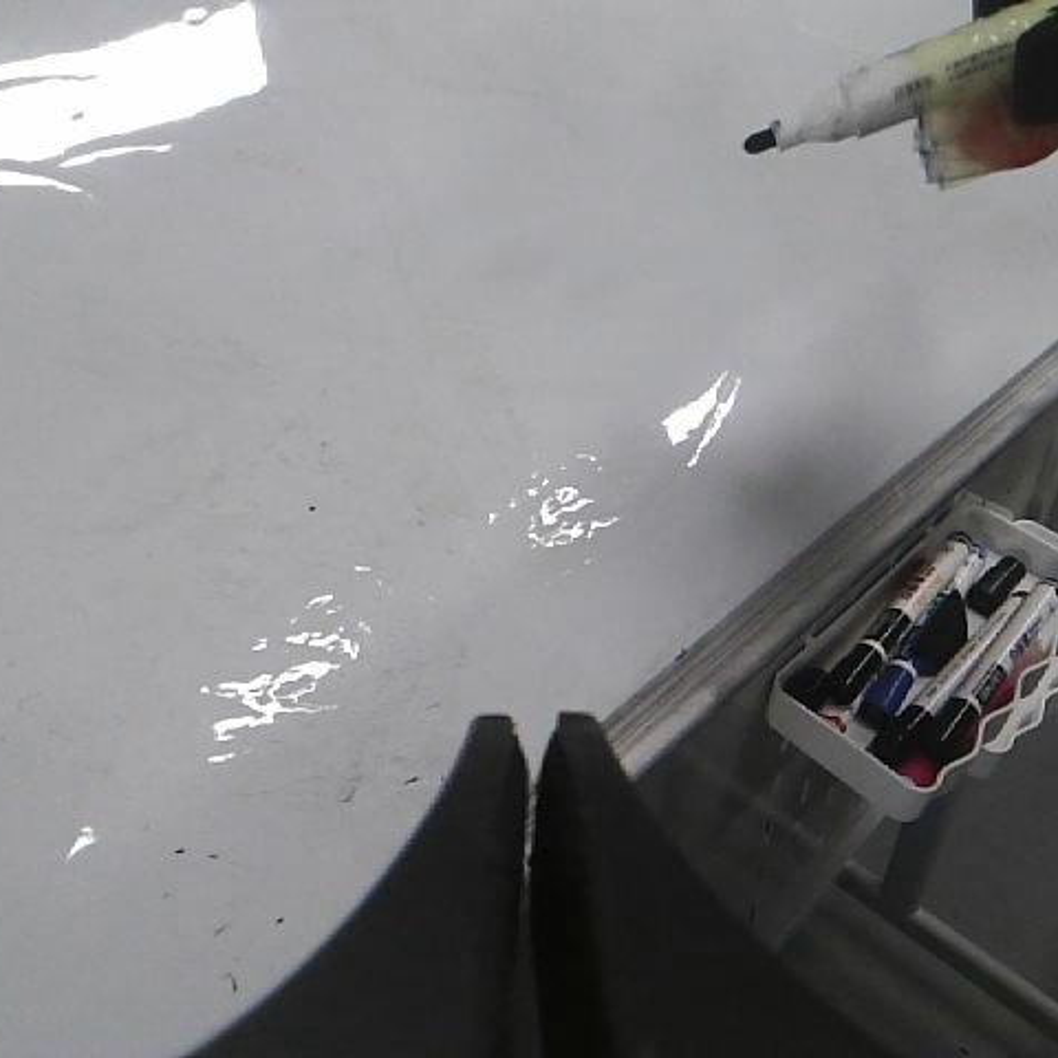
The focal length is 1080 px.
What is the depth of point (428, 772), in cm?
28.8
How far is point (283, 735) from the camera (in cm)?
27.0
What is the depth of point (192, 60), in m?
0.297
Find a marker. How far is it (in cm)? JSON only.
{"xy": [959, 65], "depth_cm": 24.7}
